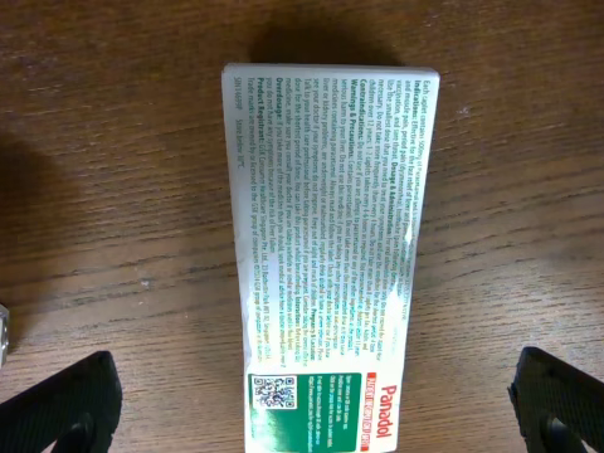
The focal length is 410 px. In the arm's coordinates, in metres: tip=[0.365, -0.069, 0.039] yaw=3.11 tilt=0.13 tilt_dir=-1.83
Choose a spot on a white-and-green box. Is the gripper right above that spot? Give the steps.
White-and-green box: pixel (332, 252)
Where the gripper would land: (315, 323)
Offset right in the image ~ 0.004 m
Offset up in the image ~ 0.021 m
Image right, in the arm's axes = (cos(yaw), sin(yaw)) = (cos(3.11), sin(3.11)) = (-1.000, 0.032)
Image up, in the arm's axes = (-sin(yaw), cos(yaw)) = (-0.032, -1.000)
Move = offset right * image right + offset up * image up = 0.004 * (-1.000, 0.032) + 0.021 * (-0.032, -1.000) = (-0.005, -0.021) m
New position = tip + move = (0.365, -0.069) + (-0.005, -0.021) = (0.360, -0.090) m
Distance to move = sqrt((-0.005)**2 + (-0.021)**2) = 0.022 m
Lined up (within 0.02 m)? 0.022 >= 0.02, so no
